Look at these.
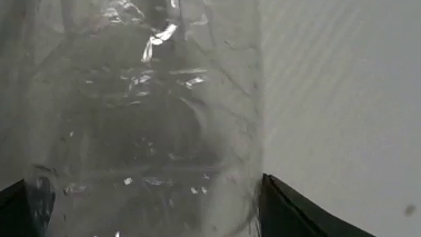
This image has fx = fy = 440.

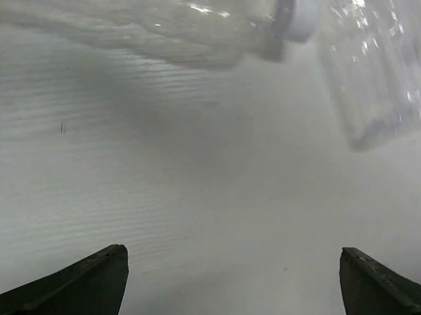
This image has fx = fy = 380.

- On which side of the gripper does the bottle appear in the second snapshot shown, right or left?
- right
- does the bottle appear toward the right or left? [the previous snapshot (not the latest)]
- left
